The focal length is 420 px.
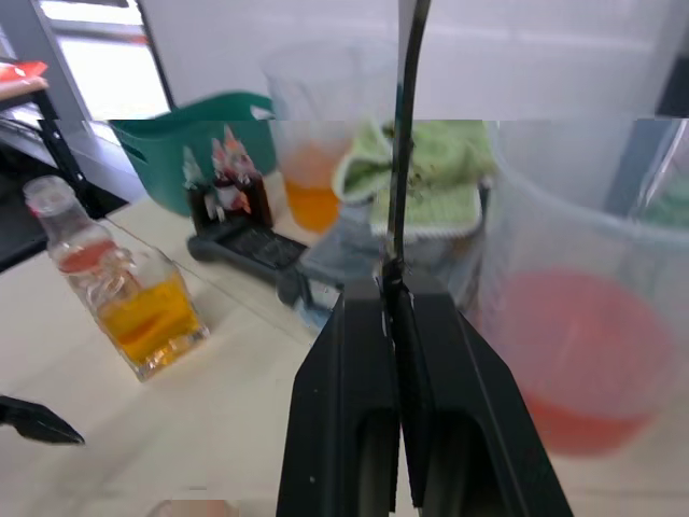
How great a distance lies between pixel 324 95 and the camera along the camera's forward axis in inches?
19.27

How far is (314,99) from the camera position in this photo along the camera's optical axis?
0.492 metres

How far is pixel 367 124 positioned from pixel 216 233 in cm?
28.0

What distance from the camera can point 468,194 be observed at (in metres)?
0.404

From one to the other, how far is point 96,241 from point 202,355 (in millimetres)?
171

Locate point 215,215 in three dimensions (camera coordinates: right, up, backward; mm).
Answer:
(-189, 58, -616)

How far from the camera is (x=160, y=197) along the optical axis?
0.681m

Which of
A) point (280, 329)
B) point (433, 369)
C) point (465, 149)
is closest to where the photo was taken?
point (433, 369)

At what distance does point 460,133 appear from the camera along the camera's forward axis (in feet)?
1.480

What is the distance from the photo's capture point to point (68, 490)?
0.380 metres

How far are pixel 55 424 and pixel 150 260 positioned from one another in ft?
0.568

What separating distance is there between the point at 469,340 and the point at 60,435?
0.355 metres

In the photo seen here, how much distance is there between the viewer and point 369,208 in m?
0.438

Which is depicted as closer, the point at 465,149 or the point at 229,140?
the point at 465,149

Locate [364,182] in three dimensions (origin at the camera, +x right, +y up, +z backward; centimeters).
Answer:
(1.9, 7.6, -43.7)

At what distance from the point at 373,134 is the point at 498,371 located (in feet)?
1.330

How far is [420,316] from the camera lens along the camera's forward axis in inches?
2.86

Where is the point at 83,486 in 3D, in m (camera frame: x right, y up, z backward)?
(-0.240, -0.211, -0.382)

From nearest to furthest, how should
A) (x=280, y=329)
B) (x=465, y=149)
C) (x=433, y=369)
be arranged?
1. (x=433, y=369)
2. (x=465, y=149)
3. (x=280, y=329)

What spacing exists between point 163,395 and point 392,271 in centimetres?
44.5

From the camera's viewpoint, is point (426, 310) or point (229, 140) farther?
point (229, 140)

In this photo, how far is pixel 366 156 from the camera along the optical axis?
433mm

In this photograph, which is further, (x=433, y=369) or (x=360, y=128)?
(x=360, y=128)
